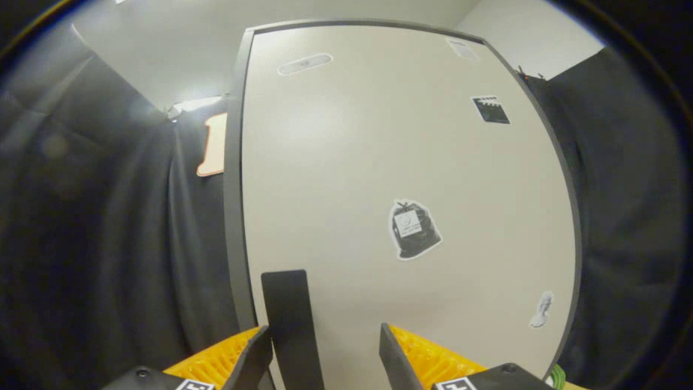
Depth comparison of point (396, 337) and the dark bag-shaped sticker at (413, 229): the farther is the dark bag-shaped sticker at (413, 229).
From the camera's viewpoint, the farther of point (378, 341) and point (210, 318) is point (210, 318).
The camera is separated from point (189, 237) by 68.1 cm.
